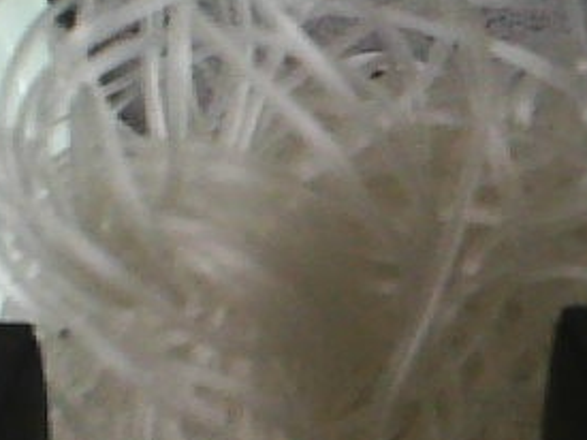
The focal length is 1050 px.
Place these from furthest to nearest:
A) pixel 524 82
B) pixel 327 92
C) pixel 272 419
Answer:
pixel 524 82, pixel 327 92, pixel 272 419

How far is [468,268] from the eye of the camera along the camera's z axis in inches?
5.87

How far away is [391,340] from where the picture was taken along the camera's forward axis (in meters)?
0.145

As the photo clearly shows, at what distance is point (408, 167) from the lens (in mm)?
155

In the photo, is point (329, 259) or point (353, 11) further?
point (353, 11)

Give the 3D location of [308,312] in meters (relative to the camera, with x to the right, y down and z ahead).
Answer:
(0.002, 0.012, 0.143)

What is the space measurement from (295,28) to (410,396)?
118 millimetres

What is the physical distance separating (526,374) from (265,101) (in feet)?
0.201

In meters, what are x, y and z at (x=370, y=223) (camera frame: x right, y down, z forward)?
(0.011, 0.000, 0.147)

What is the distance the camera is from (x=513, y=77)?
25.2cm

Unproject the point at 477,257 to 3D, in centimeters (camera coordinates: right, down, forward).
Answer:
(2.6, 0.5, 14.9)

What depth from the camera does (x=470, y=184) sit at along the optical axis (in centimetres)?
15.3

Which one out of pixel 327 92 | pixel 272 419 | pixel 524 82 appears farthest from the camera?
pixel 524 82

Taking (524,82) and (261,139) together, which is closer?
(261,139)

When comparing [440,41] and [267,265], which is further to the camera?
[440,41]

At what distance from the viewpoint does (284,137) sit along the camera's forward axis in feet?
0.533

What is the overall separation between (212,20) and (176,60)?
0.024 m

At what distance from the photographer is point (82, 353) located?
5.64 inches

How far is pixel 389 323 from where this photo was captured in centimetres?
14.5

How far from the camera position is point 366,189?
155 millimetres

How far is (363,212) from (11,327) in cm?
5.9
